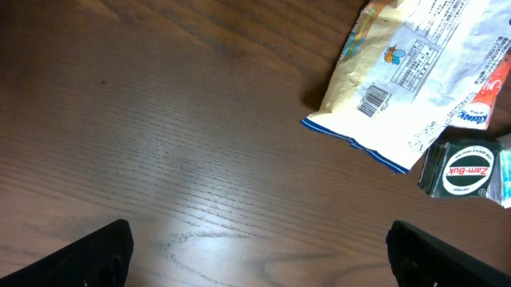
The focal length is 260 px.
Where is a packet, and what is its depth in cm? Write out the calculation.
Position in the image: (426, 47)
Opposite edges: (351, 32), (473, 99)
Apparent size = sqrt((473 - 351)^2 + (99 - 32)^2) = 139 px
Physical size: about 11.3 cm
Distance = focal length * physical size / apparent size = 260 * 11.3 / 139 = 21.1 cm
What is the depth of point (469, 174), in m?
0.263
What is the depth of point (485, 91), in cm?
23.0
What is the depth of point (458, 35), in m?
0.199
